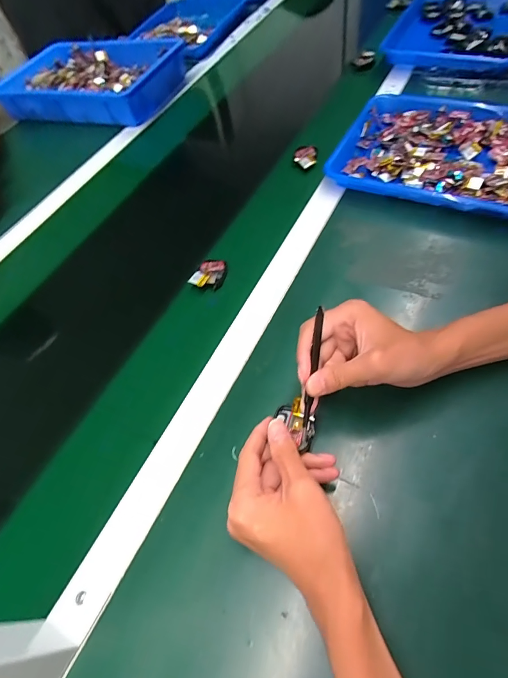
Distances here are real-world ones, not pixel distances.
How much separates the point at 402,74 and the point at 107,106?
1.872 feet

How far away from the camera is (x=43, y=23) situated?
1.150m

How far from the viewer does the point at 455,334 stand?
32.7cm

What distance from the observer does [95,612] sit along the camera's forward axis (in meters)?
0.303

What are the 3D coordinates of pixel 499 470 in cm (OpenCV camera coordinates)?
(21.8, 11.7, 31.3)

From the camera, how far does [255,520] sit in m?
0.261

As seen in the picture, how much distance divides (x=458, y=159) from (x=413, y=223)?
0.137 metres

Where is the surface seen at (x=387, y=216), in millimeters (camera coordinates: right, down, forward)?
(191, -170, 533)

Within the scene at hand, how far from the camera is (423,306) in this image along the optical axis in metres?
0.435

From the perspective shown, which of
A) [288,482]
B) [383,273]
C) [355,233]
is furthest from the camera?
[355,233]

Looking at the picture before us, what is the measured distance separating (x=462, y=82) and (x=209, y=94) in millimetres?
1633

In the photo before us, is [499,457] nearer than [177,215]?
Yes

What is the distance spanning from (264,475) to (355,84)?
87.1cm

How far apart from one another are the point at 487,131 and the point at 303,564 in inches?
25.22

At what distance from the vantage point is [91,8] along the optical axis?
41.67 inches

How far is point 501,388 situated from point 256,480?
259 millimetres

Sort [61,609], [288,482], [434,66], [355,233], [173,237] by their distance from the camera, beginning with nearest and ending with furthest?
[288,482], [61,609], [355,233], [434,66], [173,237]

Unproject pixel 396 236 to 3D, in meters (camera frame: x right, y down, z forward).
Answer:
(0.196, -0.138, 0.510)

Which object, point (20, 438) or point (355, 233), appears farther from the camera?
point (20, 438)

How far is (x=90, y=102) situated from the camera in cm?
76.6

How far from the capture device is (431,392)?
1.200 feet

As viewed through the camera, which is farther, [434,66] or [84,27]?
[84,27]

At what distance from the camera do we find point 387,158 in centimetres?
56.0
